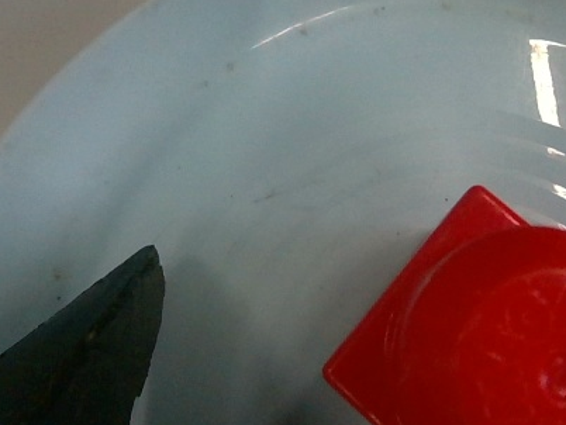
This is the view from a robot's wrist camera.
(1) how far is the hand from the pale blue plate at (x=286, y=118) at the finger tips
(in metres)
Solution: ~0.039m
